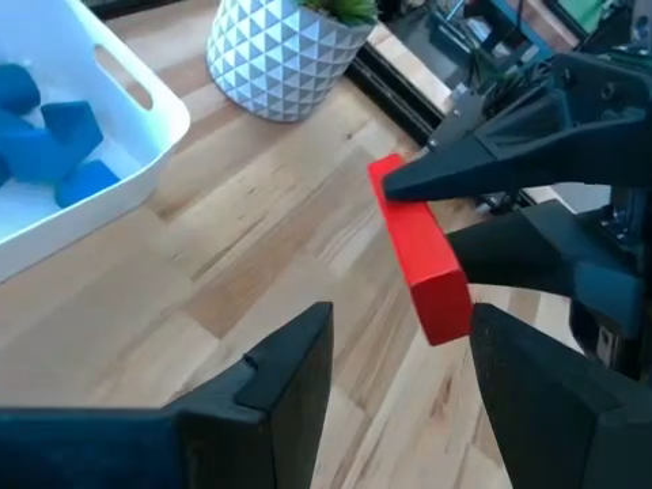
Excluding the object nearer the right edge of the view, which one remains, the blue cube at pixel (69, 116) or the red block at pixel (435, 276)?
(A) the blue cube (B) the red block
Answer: (A) the blue cube
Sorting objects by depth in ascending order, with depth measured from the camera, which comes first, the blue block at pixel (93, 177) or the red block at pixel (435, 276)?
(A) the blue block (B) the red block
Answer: (B) the red block
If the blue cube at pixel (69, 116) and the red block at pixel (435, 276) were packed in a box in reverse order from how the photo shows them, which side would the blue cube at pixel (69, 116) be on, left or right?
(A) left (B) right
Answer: (B) right
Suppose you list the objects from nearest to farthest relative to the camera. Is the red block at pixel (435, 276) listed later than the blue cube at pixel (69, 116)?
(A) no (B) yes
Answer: (A) no
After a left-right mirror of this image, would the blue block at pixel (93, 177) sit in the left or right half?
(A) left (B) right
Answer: (B) right
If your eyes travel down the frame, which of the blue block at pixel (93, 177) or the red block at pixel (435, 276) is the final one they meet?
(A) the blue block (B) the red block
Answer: (B) the red block
